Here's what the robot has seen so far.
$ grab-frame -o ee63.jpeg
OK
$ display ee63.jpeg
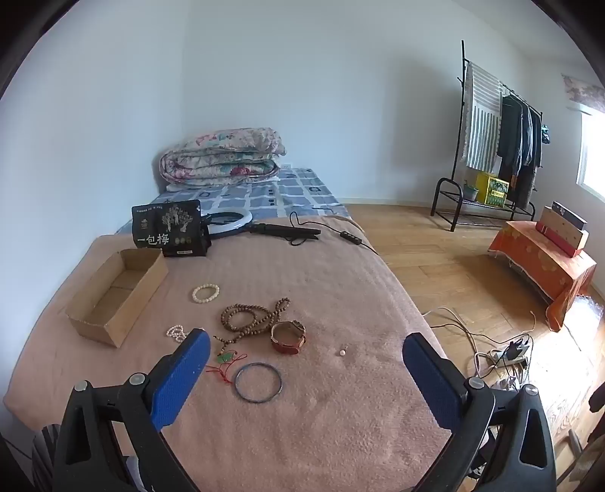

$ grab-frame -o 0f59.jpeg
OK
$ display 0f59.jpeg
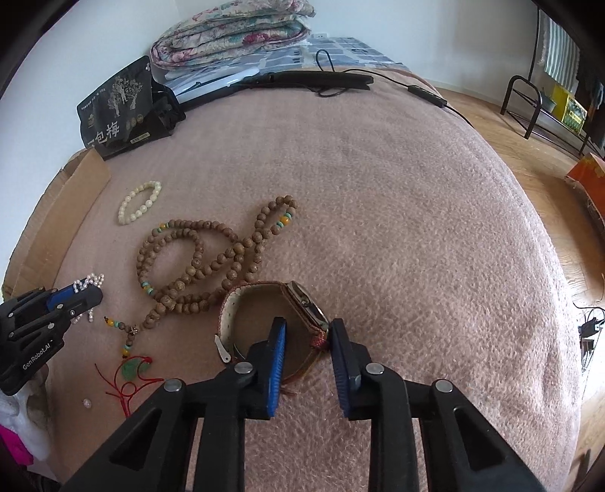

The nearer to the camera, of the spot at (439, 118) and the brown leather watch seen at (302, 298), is the brown leather watch seen at (302, 298).
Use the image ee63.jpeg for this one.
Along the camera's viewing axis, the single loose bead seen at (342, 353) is 0.352m out.
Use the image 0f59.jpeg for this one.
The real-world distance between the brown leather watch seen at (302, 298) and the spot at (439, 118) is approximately 0.301m.
